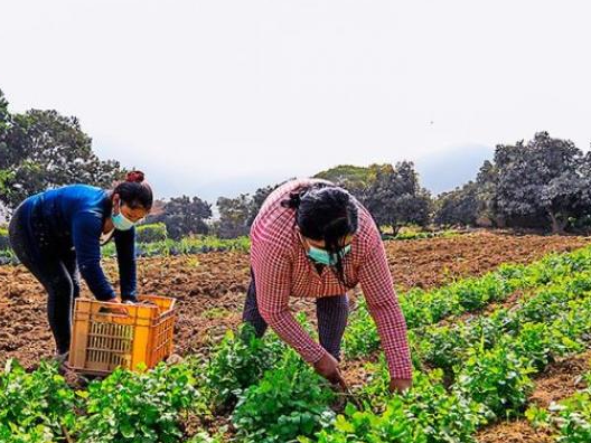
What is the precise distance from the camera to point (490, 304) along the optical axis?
7.94 metres

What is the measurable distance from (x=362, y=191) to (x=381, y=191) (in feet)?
8.06

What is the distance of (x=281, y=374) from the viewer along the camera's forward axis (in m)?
2.64

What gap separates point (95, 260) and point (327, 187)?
6.37 ft

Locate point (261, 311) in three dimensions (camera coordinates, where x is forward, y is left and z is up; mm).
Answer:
(2888, 197, -515)

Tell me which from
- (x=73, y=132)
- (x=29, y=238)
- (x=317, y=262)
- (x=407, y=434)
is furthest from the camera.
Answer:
(x=73, y=132)

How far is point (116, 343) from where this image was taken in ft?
12.1

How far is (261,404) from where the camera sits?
8.48 ft

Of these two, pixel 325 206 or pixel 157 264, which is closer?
pixel 325 206

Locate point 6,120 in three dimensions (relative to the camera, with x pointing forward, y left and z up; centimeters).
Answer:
(2676, 1557, 544)

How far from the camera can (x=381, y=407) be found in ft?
10.3

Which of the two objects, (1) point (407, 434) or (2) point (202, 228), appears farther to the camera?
(2) point (202, 228)

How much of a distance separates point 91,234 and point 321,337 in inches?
71.0

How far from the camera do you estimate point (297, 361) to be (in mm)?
2995

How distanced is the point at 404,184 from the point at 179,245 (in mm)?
16033

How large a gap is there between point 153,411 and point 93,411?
0.36m

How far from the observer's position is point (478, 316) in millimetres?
7062

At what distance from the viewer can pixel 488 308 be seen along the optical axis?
25.5 feet

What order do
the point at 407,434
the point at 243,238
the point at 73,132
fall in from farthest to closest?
the point at 73,132 → the point at 243,238 → the point at 407,434

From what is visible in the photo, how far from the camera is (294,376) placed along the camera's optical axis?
2691 millimetres

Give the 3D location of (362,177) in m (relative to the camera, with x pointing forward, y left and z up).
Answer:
(47.43, -5.93, 3.93)

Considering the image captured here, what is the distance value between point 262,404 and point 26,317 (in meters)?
5.79

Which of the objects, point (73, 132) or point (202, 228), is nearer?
point (73, 132)
